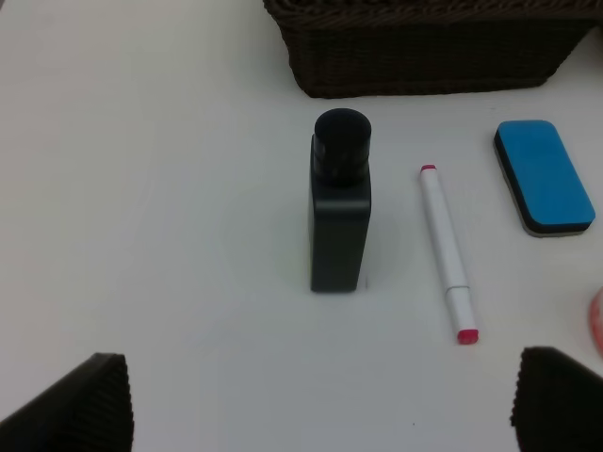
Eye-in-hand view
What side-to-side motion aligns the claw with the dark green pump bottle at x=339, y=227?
That's 1.7 centimetres to the right.
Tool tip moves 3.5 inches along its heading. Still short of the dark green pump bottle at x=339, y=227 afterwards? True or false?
True
